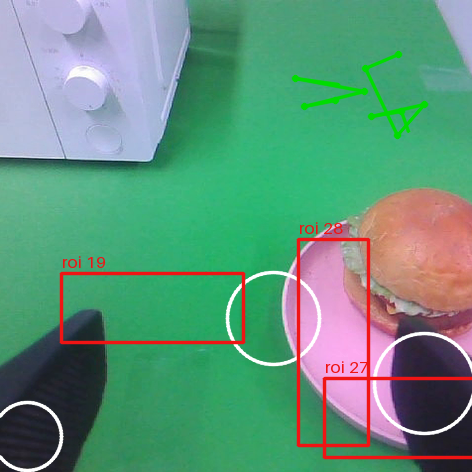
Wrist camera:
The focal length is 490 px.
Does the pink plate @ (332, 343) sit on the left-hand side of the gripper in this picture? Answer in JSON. {"result": false}
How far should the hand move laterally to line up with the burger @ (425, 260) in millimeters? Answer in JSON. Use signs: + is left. {"left_mm": -122}
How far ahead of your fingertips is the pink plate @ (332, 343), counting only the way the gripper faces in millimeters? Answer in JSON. {"result_mm": 219}
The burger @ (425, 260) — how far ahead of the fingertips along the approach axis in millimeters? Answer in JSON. {"result_mm": 203}
